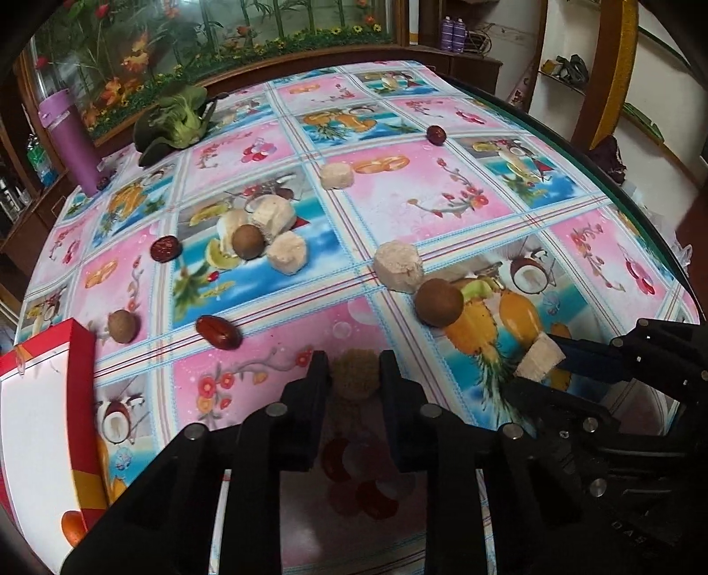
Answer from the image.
Question: Let me know whether the smooth brown nut-like ball near x=438, y=302 exceeds 0.013 meters in width. (Y/N)
Answer: Y

